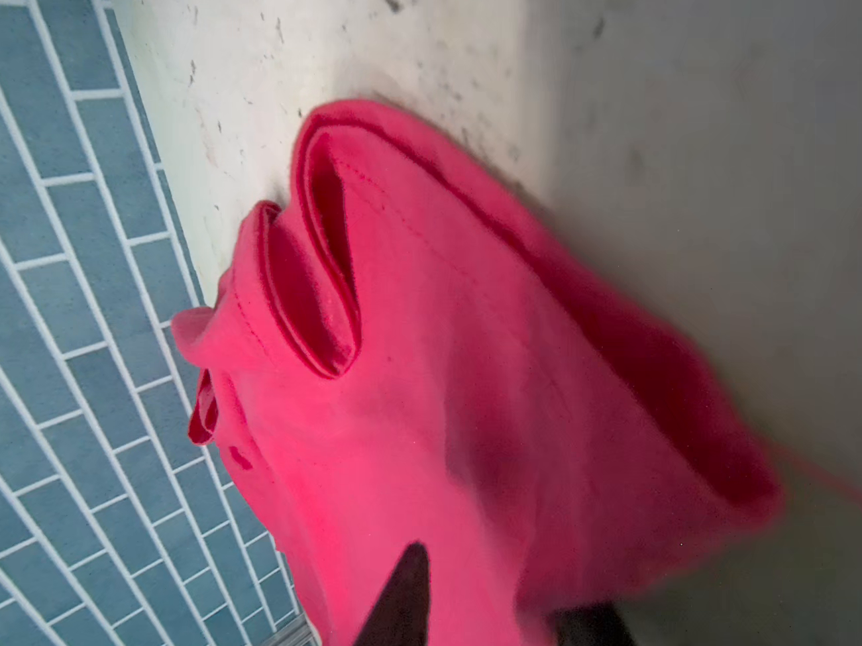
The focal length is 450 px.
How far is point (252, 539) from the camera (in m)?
0.685
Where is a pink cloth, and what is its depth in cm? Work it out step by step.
Position in the image: (442, 393)
Edge pixels: (289, 206), (586, 603)
Size in the image = sqrt((586 - 289)**2 + (603 - 206)**2) = 496 px
True size ~ 11.4 cm
Depth = focal length * true size / size in the image = 450 * 11.4 / 496 = 10.3 cm
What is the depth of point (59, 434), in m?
0.466
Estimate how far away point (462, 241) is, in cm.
8.2
